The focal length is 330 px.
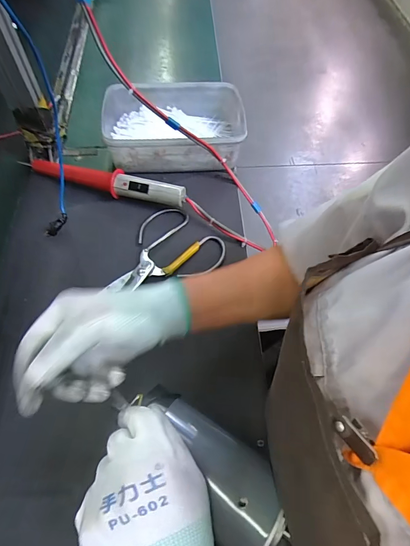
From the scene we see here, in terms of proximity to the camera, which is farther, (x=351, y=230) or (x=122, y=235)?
(x=122, y=235)

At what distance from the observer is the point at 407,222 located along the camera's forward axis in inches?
7.95

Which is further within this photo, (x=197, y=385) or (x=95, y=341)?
(x=197, y=385)

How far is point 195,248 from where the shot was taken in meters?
0.479

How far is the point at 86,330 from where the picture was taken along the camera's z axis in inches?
10.42

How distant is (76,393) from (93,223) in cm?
30.3

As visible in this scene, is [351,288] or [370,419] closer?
[370,419]

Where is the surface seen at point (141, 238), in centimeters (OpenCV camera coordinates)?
(-9.3, -5.0, 47.9)

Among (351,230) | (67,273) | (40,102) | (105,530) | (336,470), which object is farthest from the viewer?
(40,102)

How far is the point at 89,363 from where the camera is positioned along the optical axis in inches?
11.72

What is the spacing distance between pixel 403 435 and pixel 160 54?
0.858 m

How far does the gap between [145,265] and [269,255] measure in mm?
186

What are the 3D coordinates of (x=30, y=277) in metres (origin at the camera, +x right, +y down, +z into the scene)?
(-0.240, 0.007, 0.451)

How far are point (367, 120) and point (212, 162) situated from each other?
178.9cm

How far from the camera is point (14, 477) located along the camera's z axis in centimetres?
32.8

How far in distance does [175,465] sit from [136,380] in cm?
14.9

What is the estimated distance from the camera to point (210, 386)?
374 mm

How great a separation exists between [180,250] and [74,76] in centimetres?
50.3

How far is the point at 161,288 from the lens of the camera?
307mm

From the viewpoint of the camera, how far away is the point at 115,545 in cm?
20.2

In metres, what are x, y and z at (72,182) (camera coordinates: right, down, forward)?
(-0.212, -0.145, 0.530)

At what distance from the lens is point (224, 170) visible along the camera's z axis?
0.556 m

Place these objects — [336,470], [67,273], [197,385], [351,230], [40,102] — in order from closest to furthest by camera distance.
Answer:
[336,470] < [351,230] < [197,385] < [67,273] < [40,102]
